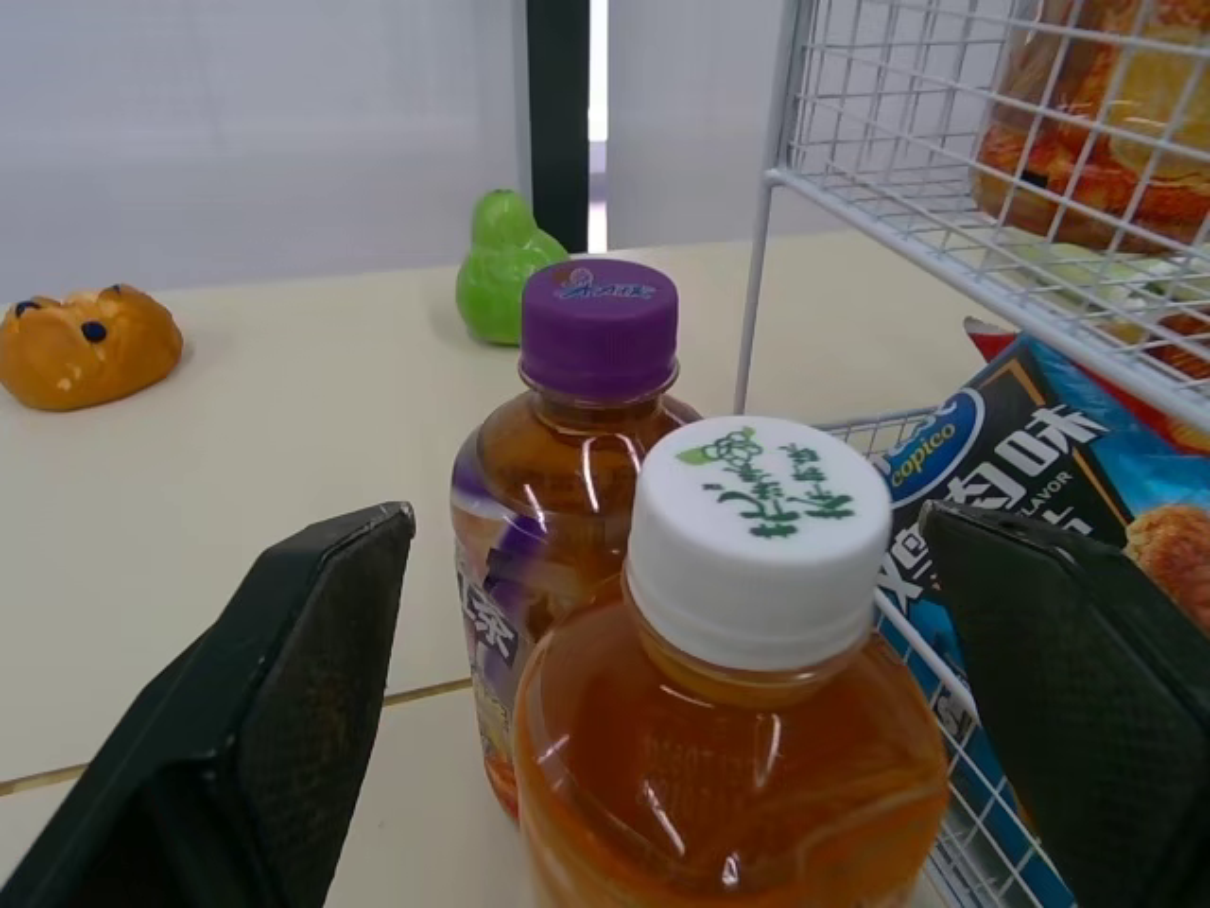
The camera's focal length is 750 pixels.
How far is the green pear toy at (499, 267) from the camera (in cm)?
44.3
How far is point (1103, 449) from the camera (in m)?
0.182
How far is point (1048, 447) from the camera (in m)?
0.191
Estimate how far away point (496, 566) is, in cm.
14.9
